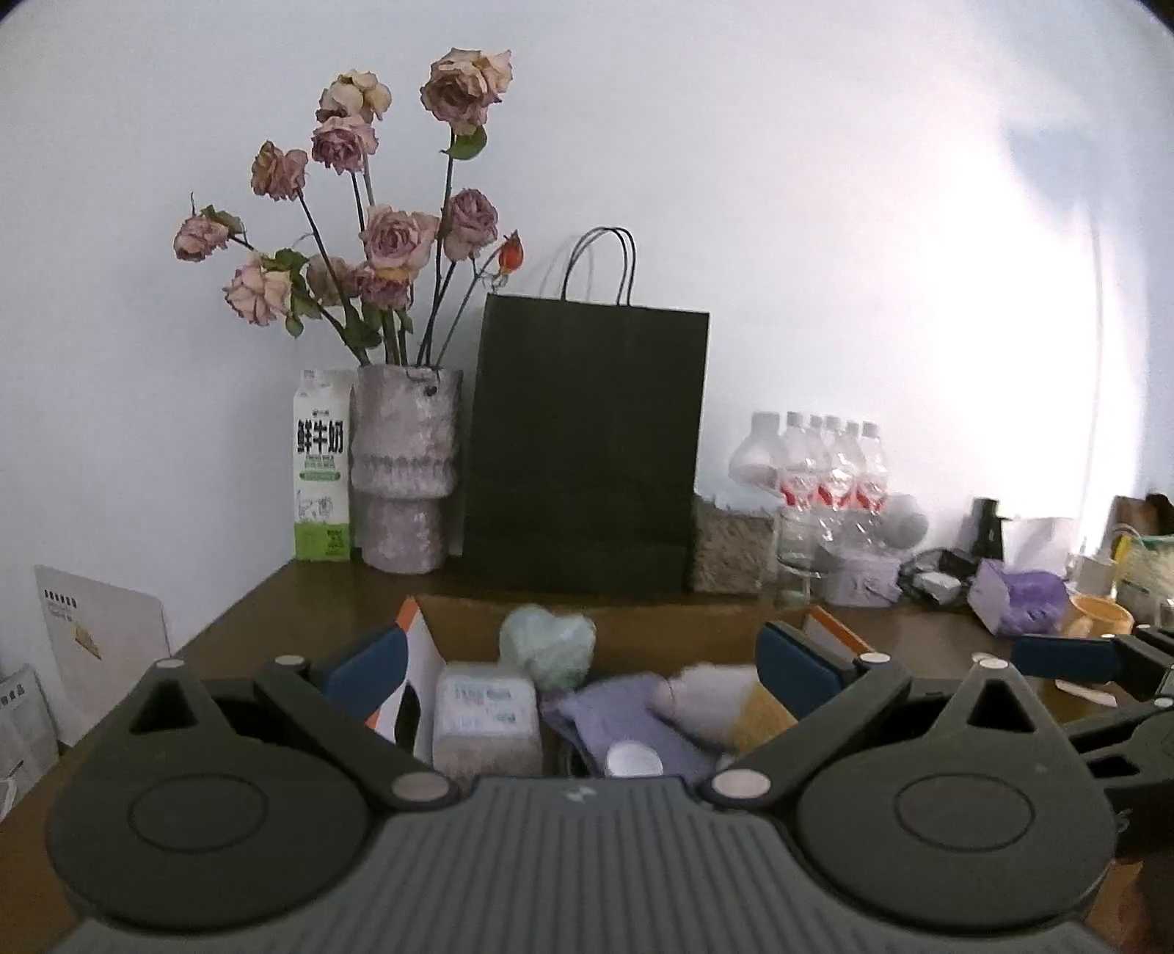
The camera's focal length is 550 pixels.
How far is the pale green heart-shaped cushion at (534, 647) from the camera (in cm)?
37.8
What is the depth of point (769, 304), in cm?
68.4
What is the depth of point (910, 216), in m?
0.66
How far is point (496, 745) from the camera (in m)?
0.28
